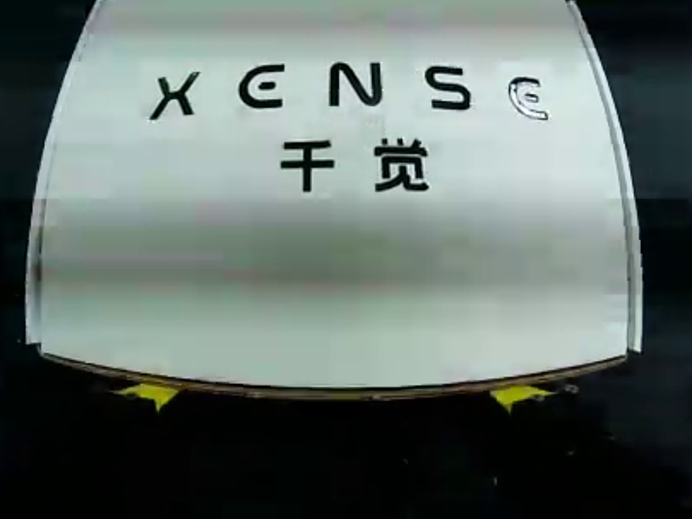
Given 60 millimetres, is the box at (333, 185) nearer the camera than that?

nope

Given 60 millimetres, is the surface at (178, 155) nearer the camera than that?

nope

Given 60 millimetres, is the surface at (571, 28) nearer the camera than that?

nope

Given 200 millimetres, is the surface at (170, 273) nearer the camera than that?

yep

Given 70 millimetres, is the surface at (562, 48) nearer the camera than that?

nope

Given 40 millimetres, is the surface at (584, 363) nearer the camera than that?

nope

